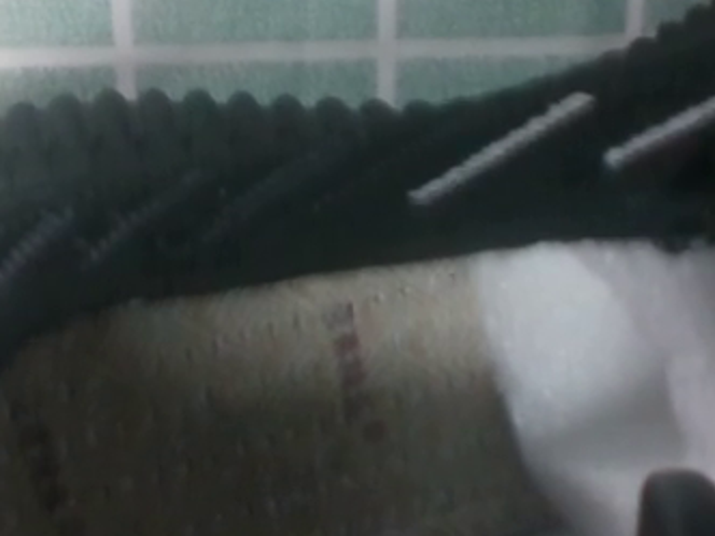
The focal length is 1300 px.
> Which is further off, pixel x=46, y=532 or pixel x=61, y=255? Use a full sentence.
Comparing how far pixel x=46, y=532 and pixel x=61, y=255 are from the camera, the farther is pixel x=46, y=532.
> What's the camera depth reading for pixel x=479, y=379? [inches] Use a full sentence.
Pixel x=479, y=379 is at a depth of 7.5 in.
> From where this photo was taken, how far away is pixel x=410, y=78? [inches] Use a full sentence.
The distance from the camera to pixel x=410, y=78 comes out to 8.1 in.
> Estimate the camera's range to pixel x=466, y=291. [inches] Use a full sentence.
Pixel x=466, y=291 appears at a camera distance of 7.4 in.
